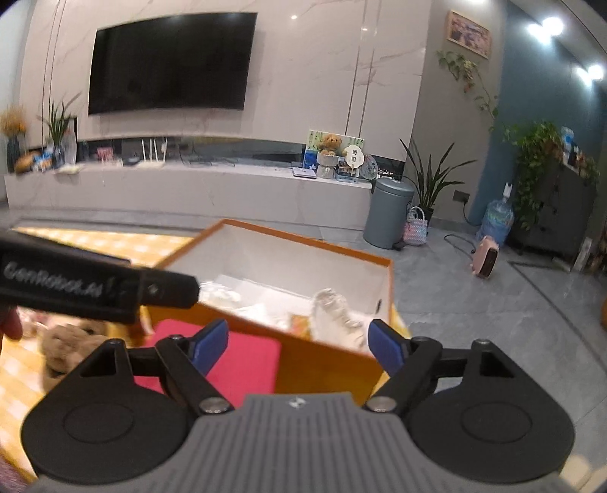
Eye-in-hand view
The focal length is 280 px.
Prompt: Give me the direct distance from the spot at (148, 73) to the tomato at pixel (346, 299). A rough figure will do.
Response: This image doesn't seem to have a tomato in it.

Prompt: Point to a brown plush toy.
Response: (65, 349)

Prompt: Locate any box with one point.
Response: (304, 364)

